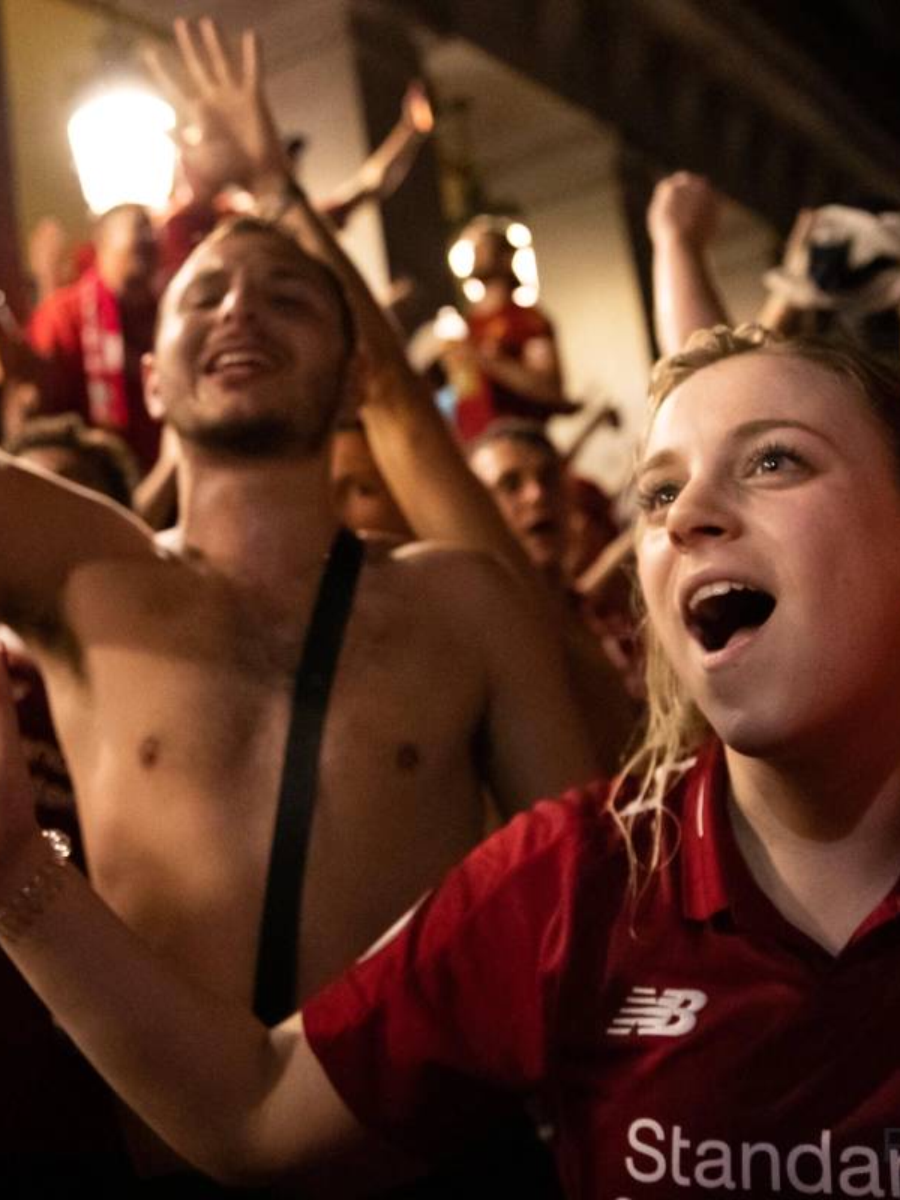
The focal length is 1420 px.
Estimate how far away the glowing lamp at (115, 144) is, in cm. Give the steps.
Edge pixels: (120, 90), (119, 204)
Actual span ≈ 28.5 cm
Span in pixels = sqrt((120 - 119)^2 + (204 - 90)^2) = 114 px
Distance from the camera = focal length * actual span / span in pixels = 1420 * 28.5 / 114 = 355.0 cm
